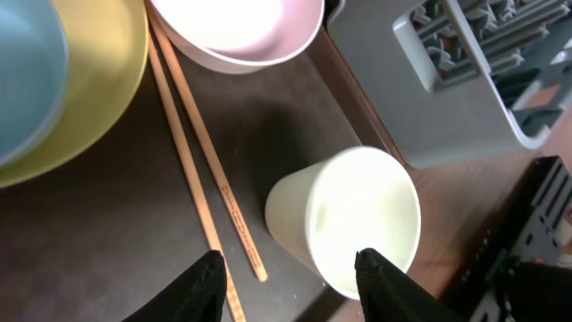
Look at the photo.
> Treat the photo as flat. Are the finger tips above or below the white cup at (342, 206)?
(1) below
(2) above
1
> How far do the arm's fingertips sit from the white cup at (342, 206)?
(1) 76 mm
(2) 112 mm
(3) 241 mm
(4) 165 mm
2
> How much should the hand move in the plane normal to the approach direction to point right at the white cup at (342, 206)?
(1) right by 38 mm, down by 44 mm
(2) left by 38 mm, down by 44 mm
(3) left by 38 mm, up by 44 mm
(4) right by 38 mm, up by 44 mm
1
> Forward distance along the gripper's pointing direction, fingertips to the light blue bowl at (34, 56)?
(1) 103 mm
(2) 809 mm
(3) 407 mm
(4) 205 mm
1
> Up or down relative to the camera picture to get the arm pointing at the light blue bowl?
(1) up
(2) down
1
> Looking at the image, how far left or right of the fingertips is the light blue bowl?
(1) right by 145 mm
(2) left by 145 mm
2
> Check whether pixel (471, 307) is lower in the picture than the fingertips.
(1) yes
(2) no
1
